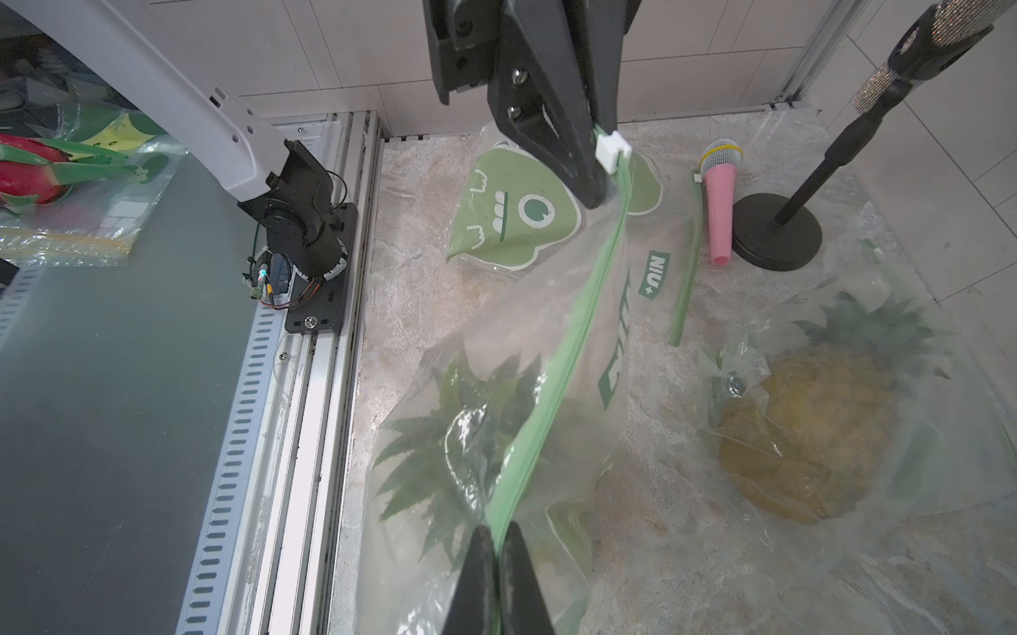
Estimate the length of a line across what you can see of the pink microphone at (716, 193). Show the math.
Actual span ~ 16.1 cm
Edge pixels: (710, 256), (723, 139)
Span in the image = sqrt((723 - 710)**2 + (256 - 139)**2) = 118 px
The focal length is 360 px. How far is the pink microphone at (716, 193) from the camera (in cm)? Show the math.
Depth = focal length * actual span / span in the image = 360 * 16.1 / 118 = 49.1 cm
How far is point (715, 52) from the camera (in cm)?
59.6
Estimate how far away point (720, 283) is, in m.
0.465
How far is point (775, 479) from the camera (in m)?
0.275
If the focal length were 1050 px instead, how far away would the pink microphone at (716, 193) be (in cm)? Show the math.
Depth = focal length * actual span / span in the image = 1050 * 16.1 / 118 = 143.3 cm
